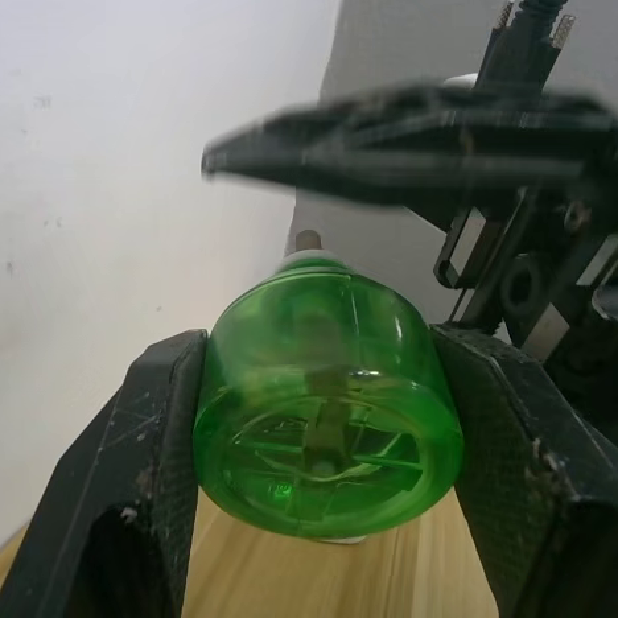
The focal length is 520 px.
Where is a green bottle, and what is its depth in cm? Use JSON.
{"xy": [329, 436], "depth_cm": 7.8}
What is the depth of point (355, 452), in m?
0.08
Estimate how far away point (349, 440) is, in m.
0.08
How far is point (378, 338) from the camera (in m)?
0.08
